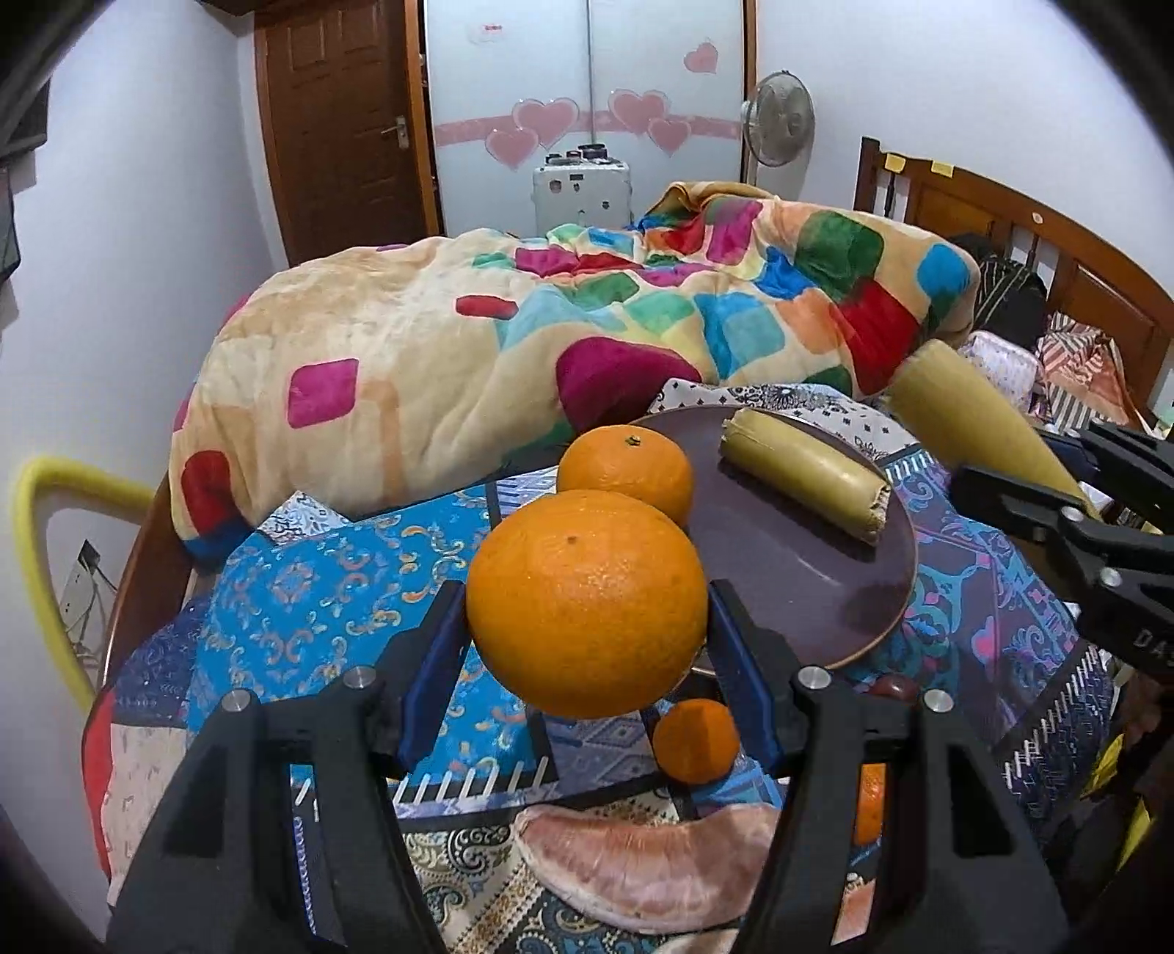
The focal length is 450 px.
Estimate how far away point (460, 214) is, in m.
1.649
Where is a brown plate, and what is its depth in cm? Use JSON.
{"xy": [813, 584], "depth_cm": 20.1}
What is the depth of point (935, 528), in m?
0.223
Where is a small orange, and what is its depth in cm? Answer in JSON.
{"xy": [625, 459], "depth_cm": 19.9}
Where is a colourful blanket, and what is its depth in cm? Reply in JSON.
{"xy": [373, 379], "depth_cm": 43.7}
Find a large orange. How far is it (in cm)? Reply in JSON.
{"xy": [585, 594], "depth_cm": 9.4}
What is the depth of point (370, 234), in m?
2.020
